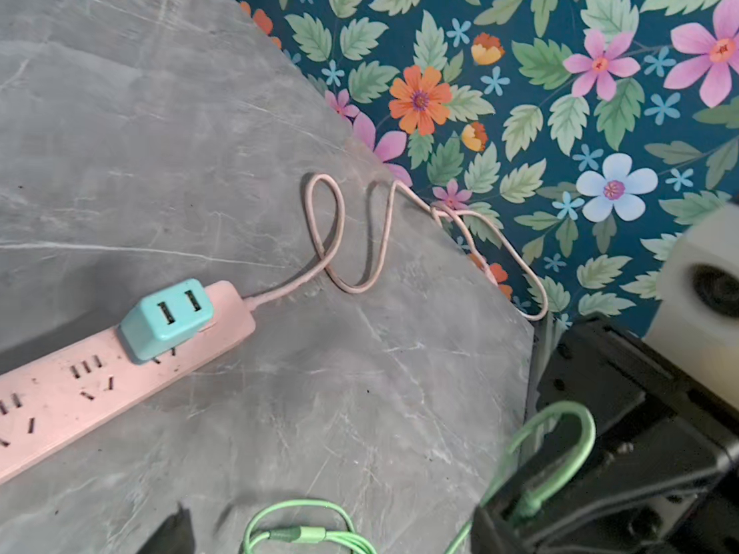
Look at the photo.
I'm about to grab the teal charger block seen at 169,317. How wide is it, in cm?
2.9 centimetres
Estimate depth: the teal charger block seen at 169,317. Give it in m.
0.251 metres
